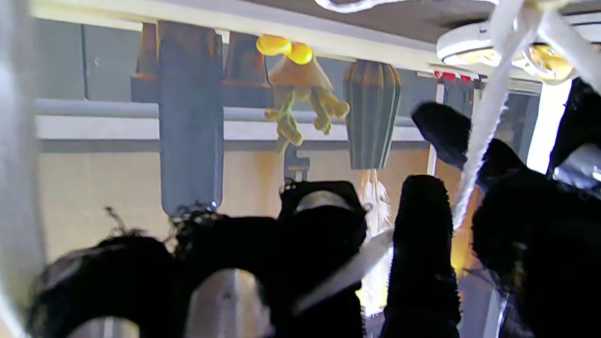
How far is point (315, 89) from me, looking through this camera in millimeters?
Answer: About 547 mm.
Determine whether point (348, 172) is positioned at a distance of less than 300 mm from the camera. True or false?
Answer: false
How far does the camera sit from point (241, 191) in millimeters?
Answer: The depth is 509 mm.
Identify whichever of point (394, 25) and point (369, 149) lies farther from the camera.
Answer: The farther one is point (369, 149).
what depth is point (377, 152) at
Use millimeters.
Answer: Somewhere near 624 mm.
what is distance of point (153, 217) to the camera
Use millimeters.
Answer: Maybe 444 mm.
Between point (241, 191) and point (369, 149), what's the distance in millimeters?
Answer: Straight line: 234 mm.
